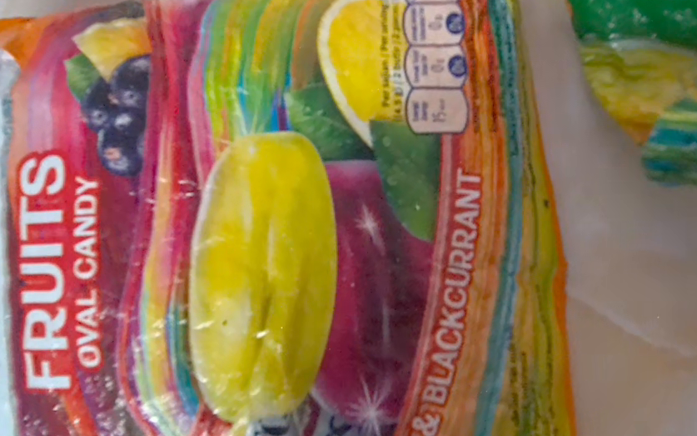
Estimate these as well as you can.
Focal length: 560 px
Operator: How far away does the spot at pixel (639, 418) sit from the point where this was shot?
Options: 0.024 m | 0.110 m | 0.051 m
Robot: 0.110 m
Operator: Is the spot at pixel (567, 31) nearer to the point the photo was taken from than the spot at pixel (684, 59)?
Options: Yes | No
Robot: No
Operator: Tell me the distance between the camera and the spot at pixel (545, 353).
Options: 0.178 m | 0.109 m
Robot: 0.109 m
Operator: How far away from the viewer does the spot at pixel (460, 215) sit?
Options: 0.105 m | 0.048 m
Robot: 0.105 m
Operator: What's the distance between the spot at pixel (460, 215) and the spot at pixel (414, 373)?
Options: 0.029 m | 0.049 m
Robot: 0.029 m
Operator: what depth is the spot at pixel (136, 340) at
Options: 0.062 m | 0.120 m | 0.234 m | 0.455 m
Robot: 0.120 m
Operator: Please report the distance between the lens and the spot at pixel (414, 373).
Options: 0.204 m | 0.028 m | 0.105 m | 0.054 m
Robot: 0.105 m
